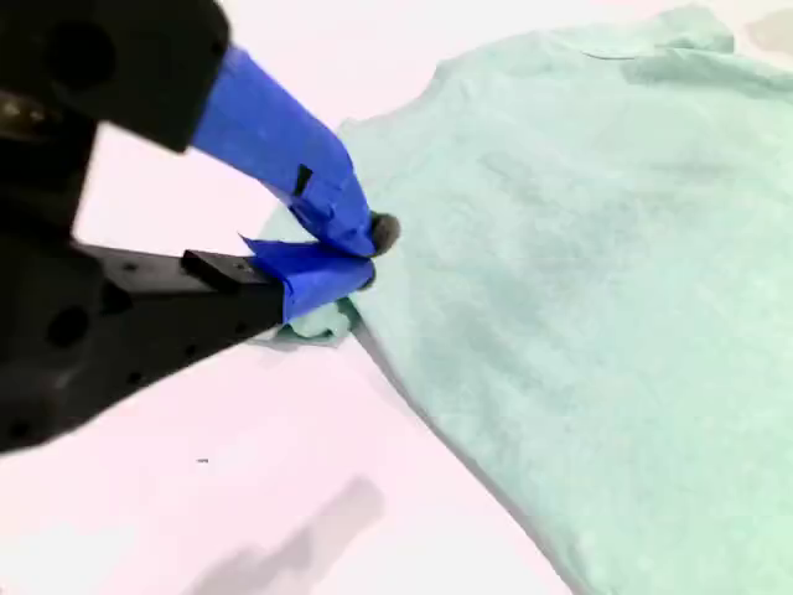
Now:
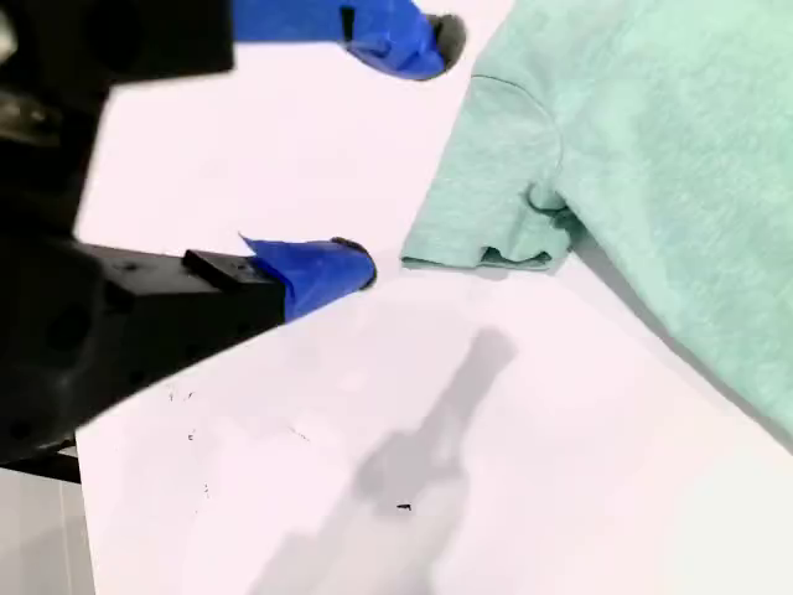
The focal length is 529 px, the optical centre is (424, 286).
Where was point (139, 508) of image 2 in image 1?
out of view
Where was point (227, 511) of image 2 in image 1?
[0, 495]
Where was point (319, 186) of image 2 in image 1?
[182, 224]
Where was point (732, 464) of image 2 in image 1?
[426, 436]
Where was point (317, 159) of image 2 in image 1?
[188, 203]
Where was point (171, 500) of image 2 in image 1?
out of view
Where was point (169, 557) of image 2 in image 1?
out of view
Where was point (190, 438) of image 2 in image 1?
out of view
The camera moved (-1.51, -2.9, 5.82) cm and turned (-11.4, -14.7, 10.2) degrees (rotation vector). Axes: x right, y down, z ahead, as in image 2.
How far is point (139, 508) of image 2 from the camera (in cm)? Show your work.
Same point in image 1: out of view, so can't triangulate
Depth by eye ≈ 24.0 cm
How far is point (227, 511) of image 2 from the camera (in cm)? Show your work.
Same point in image 1: (0, 495)
Lens distortion: too large to triangulate
Depth by eye ≈ 20.8 cm
